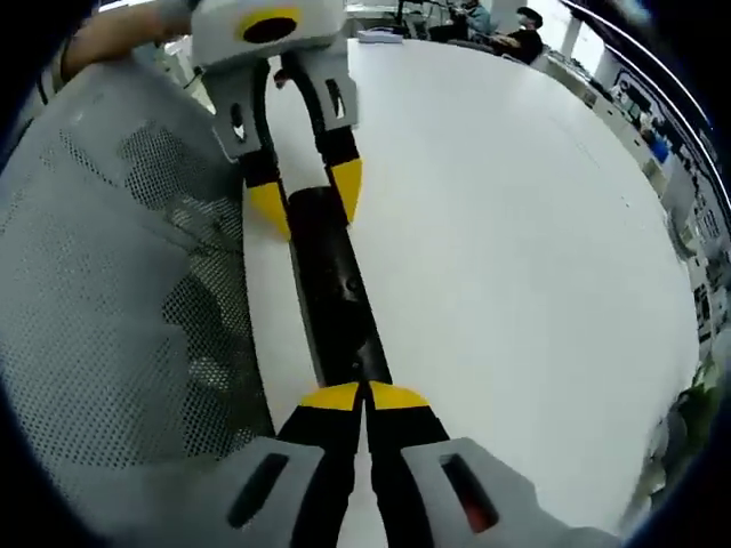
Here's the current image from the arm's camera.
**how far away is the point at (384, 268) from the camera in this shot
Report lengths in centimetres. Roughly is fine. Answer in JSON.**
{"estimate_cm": 17}

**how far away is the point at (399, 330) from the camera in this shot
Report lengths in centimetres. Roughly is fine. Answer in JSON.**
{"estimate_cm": 15}

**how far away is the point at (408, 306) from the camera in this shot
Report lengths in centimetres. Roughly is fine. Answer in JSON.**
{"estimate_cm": 16}

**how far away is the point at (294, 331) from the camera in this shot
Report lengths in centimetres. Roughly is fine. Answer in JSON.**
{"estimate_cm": 15}

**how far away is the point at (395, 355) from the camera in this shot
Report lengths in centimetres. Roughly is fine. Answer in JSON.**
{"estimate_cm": 15}

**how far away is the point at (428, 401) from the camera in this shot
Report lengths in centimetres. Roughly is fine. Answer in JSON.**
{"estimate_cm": 14}

